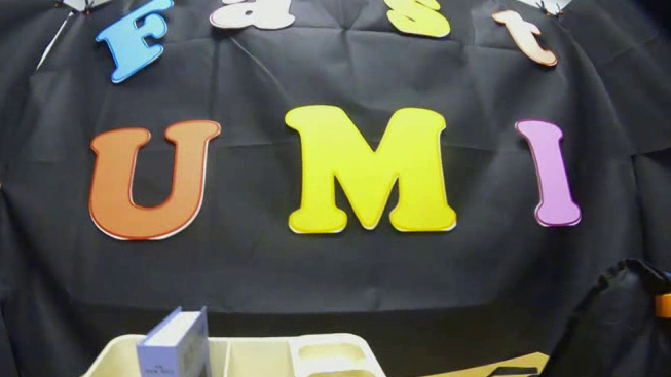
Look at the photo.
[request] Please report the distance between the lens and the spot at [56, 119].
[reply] 0.603m
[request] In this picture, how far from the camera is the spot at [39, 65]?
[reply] 0.633m
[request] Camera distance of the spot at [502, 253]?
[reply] 0.652m
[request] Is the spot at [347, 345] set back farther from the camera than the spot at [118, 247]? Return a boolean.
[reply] false
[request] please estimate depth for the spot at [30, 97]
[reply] 0.596m
